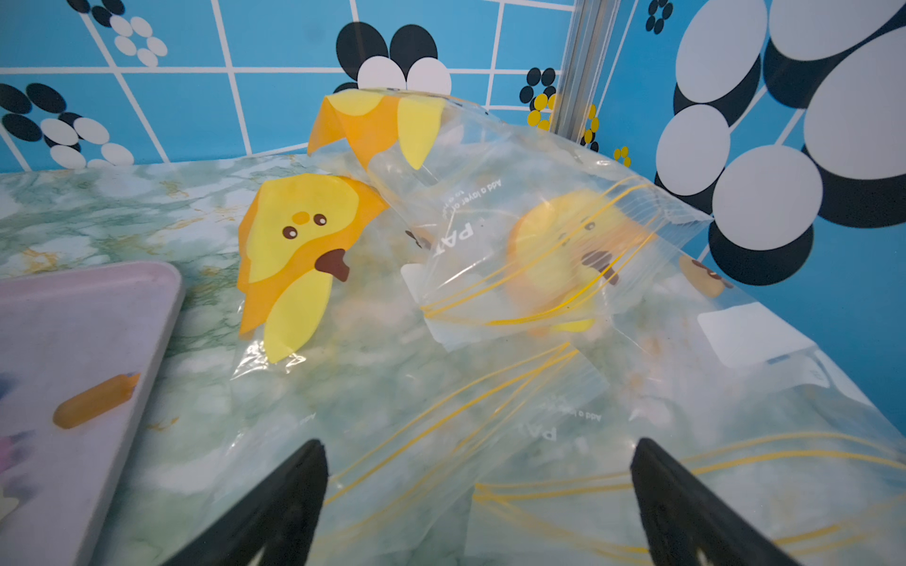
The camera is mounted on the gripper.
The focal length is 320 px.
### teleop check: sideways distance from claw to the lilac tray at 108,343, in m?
Roughly 0.209 m to the left for the lilac tray at 108,343.

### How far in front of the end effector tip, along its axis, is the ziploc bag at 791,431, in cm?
I'd say 6.9 cm.

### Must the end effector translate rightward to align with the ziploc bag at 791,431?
yes

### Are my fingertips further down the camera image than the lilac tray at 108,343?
Yes.

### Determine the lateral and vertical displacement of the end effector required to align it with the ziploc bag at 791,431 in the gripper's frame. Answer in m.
The alignment correction needed for the ziploc bag at 791,431 in the gripper frame is 0.190 m to the right and 0.074 m down.

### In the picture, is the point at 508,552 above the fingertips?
No.

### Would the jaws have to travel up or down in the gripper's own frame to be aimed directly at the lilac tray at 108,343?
To aim directly at the lilac tray at 108,343, the end effector must shift, in its own frame, down.

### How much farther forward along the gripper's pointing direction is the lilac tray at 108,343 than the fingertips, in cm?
8.2 cm in the pointing direction.

